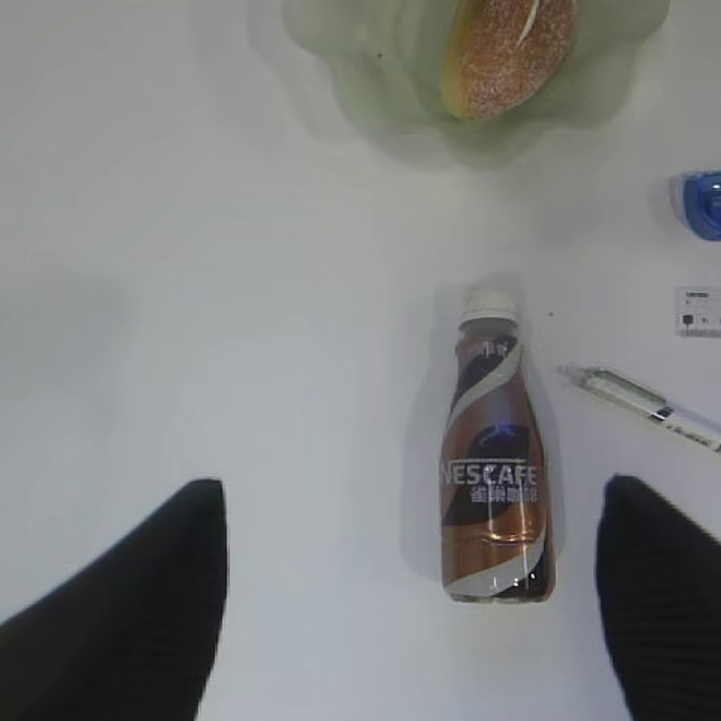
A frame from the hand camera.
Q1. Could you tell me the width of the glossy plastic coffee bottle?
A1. 54 millimeters

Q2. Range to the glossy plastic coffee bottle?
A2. 373 millimeters

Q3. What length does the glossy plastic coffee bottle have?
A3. 146 millimeters

